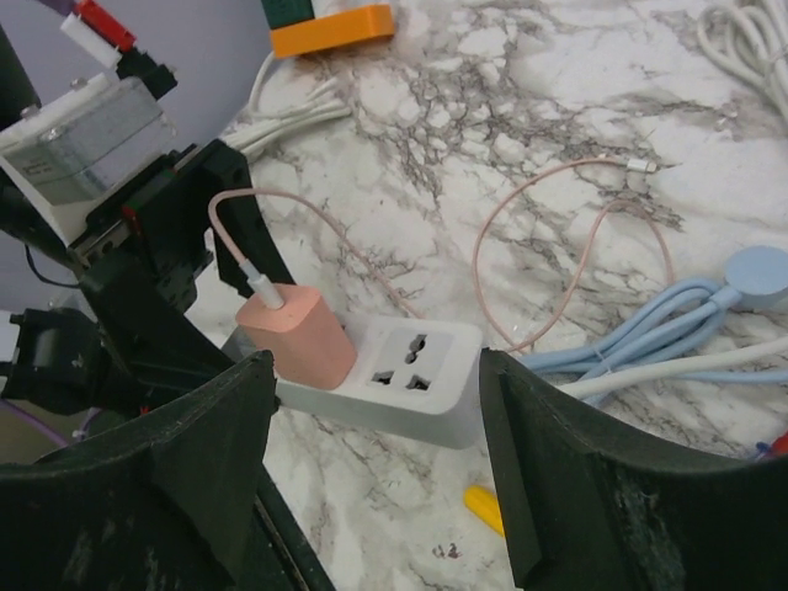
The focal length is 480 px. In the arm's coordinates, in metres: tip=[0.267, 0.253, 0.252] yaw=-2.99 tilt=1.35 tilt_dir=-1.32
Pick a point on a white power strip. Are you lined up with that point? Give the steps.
White power strip: at (411, 384)
Going straight down, the gripper lands at: (448, 405)
Gap right in the image ≈ -0.018 m
Gap up in the image ≈ 0.012 m
Image right, in the arm's axes = (cos(yaw), sin(yaw)) = (cos(-2.99), sin(-2.99)) = (-0.989, -0.151)
Image up, in the arm's axes = (-sin(yaw), cos(yaw)) = (0.151, -0.989)
Move = gap right × image right + gap up × image up = -0.018 × (-0.989, -0.151) + 0.012 × (0.151, -0.989) = (0.020, -0.009) m
Target = tip + move = (0.267, 0.253) + (0.020, -0.009) = (0.287, 0.244) m
Distance to move = √(0.020² + (-0.009)²) = 0.022 m
Lined up (within 0.02 m)? 0.022 ≥ 0.02, so no
